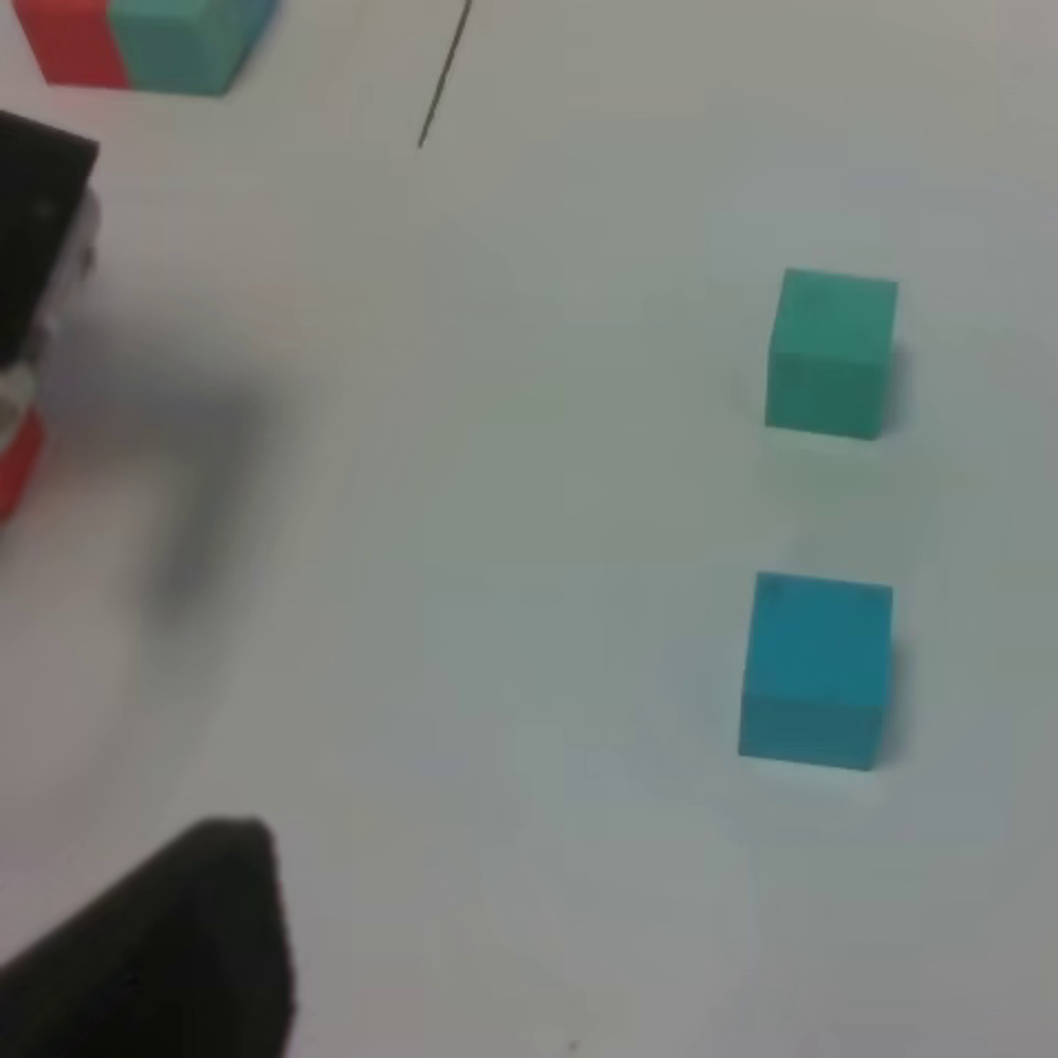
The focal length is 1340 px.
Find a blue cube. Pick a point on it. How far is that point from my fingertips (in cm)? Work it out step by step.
Where the fingertips would meet: pixel (737, 865), depth ≈ 12.0 cm
Blue cube: pixel (821, 633), depth ≈ 39.1 cm
Ahead = object depth - fingertip depth = 39.1 - 12.0 = 27.1 cm
Right of the fingertips ≈ 3.0 cm
Down from the fingertips ≈ 0.0 cm
Total distance = √(ahead² + right² + down²) = √(27.1² + 3.0² + 0.0²) = 27.3 cm
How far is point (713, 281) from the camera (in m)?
0.543
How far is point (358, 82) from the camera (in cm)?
61.6
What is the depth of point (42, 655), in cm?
42.2
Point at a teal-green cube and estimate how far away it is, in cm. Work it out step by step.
Location: (829, 351)
Opposite edges: (821, 433), (841, 276)
Apparent size = √((841 - 821)² + (433 - 276)²) = 158 px
True size ≈ 5.7 cm
Depth = focal length × true size / apparent size = 1340 × 5.7 / 158 = 48.3 cm
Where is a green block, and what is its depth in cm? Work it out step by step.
Location: (184, 45)
Opposite edges: (120, 47), (247, 47)
Apparent size = 247 - 120 = 127 px
True size ≈ 5.4 cm
Depth = focal length × true size / apparent size = 1340 × 5.4 / 127 = 57.0 cm
